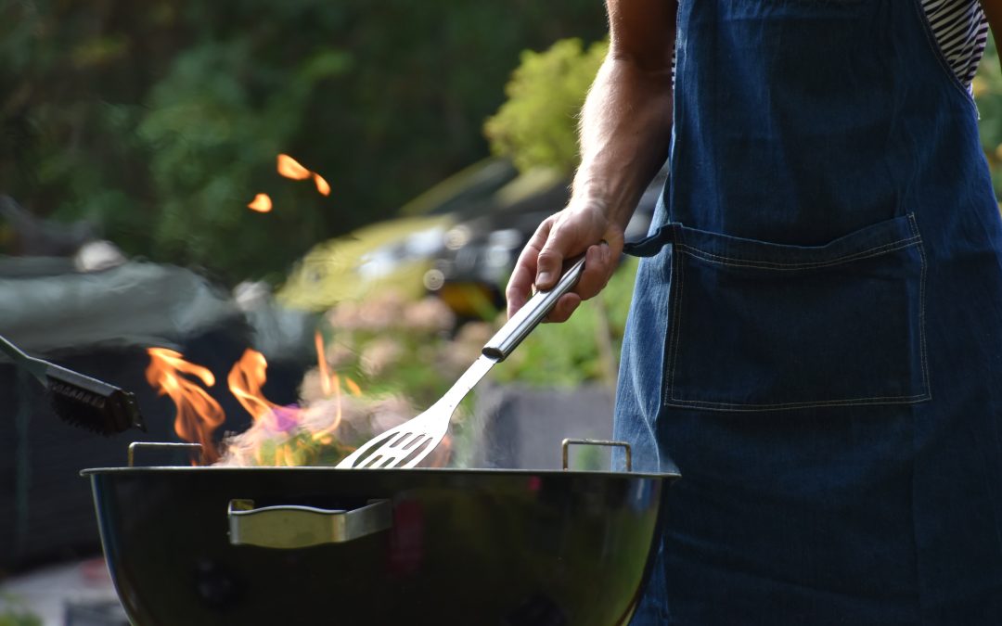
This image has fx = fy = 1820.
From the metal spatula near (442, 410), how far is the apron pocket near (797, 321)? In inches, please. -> That's roughly 14.7 in.
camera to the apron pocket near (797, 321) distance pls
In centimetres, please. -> About 183.8 cm.
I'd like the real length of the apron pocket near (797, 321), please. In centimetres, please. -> Looks like 25.8 cm.
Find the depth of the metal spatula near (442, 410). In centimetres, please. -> Its depth is about 176.8 cm.
